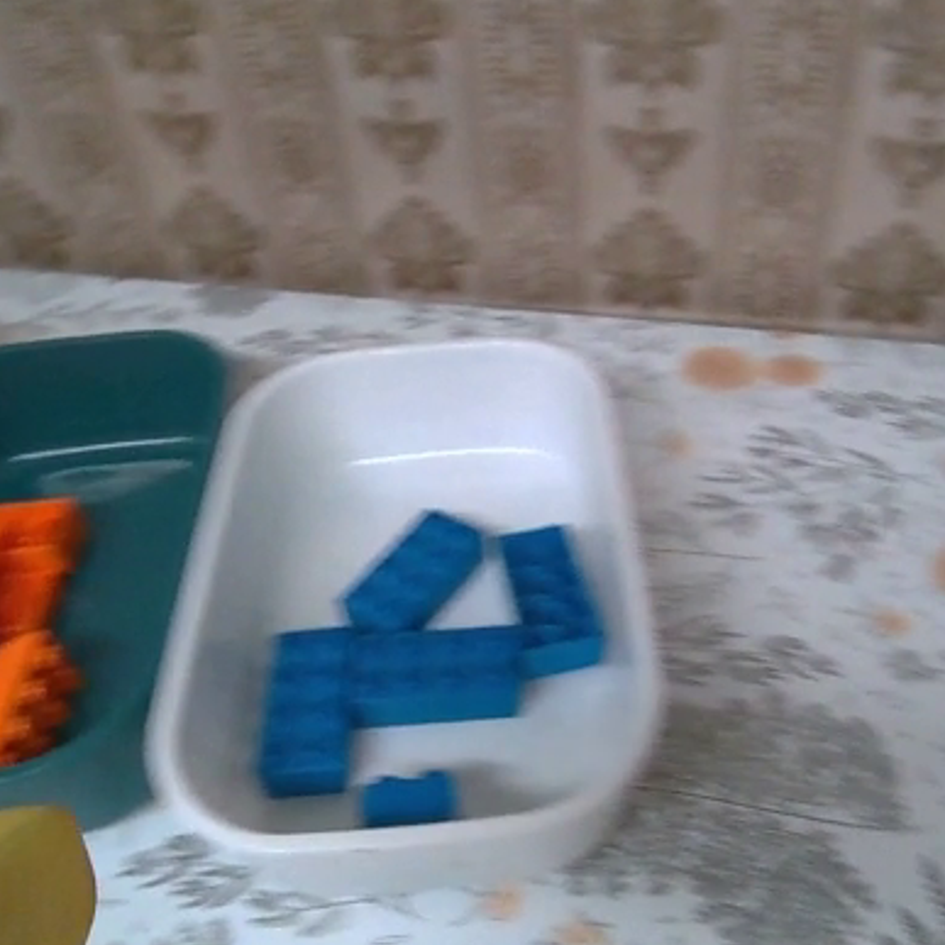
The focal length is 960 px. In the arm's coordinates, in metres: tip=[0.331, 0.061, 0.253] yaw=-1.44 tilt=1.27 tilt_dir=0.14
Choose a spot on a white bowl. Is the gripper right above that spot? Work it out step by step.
White bowl: pixel (426, 374)
Spot straight below the gripper: below the image
Error right in the image ~ -0.066 m
Error up in the image ~ 0.325 m
Image right, in the arm's axes = (cos(yaw), sin(yaw)) = (cos(-1.44), sin(-1.44)) = (0.130, -0.991)
Image up, in the arm's axes = (-sin(yaw), cos(yaw)) = (0.991, 0.130)
Move = error right * image right + error up * image up = -0.066 * (0.130, -0.991) + 0.325 * (0.991, 0.130) = (0.313, 0.108) m
Target = tip + move = (0.331, 0.061) + (0.313, 0.108) = (0.644, 0.169) m
Distance to move = sqrt(0.313**2 + 0.108**2) = 0.331 m
Lined up (within 0.02 m)? 0.331 >= 0.02, so no
